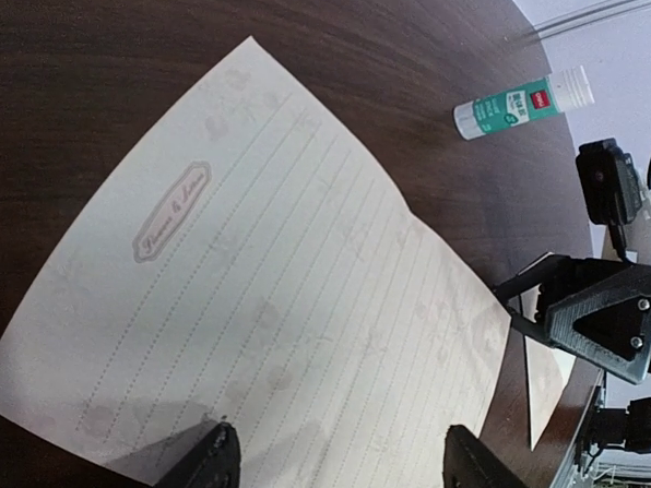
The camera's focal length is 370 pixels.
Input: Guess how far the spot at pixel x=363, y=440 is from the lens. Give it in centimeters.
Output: about 12.8 cm
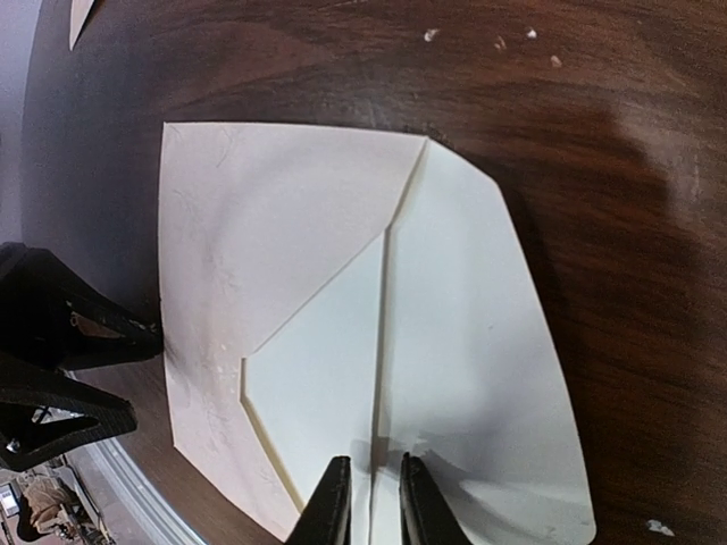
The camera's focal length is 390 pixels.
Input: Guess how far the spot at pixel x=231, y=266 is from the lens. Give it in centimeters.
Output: about 11.8 cm
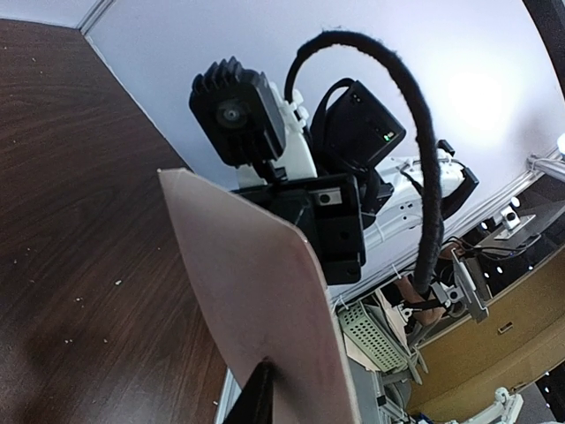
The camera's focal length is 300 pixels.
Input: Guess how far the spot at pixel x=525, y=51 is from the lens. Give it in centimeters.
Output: about 51.0 cm
